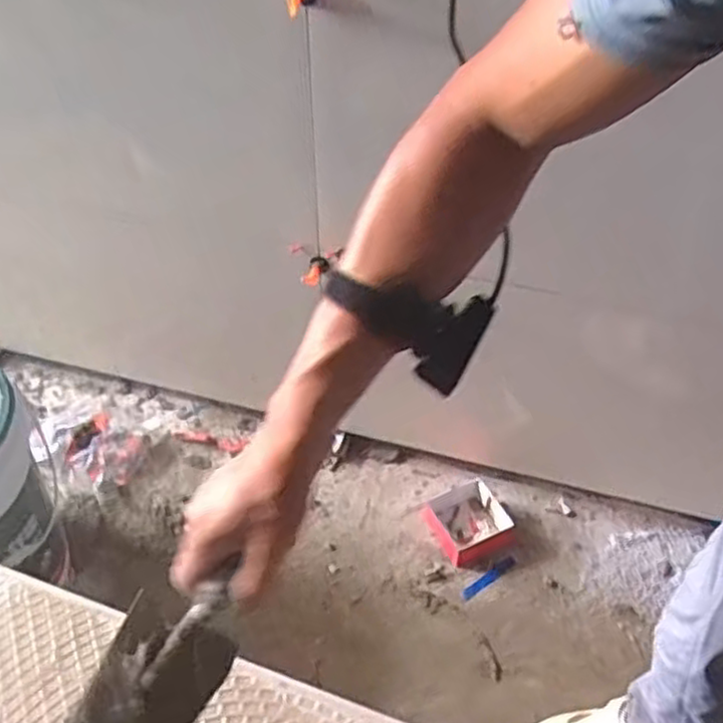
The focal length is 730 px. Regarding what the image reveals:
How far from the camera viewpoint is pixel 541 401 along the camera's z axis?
4.673 ft

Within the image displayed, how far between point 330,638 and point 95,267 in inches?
29.55

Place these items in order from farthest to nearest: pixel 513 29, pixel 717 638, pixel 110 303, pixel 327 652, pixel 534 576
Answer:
1. pixel 110 303
2. pixel 534 576
3. pixel 327 652
4. pixel 717 638
5. pixel 513 29

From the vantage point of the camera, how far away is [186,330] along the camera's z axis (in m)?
1.321

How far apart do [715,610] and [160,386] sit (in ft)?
3.558

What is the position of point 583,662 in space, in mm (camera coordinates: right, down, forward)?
(336, 455, 1096)

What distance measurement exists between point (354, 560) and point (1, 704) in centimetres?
66.2

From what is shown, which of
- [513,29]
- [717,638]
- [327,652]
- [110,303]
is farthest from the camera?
[110,303]

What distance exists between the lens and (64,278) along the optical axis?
1.332 metres

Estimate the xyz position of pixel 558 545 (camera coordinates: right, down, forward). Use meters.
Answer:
(0.340, 0.318, 1.250)

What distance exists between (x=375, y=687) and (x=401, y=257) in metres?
0.822

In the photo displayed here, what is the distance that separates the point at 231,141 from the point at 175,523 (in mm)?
650

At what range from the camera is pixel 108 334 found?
139.0 cm

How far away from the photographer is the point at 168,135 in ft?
3.720

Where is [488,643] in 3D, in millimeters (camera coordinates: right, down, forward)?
(197, 437, 1122)

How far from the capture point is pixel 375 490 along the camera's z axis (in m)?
1.330

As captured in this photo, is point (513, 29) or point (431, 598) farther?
point (431, 598)

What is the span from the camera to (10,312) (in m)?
1.413

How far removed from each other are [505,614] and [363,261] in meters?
0.881

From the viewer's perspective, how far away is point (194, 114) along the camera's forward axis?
106.4cm

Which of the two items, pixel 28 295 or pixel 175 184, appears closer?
pixel 175 184

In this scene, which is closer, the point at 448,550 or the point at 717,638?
the point at 717,638

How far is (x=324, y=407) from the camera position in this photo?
18.46 inches
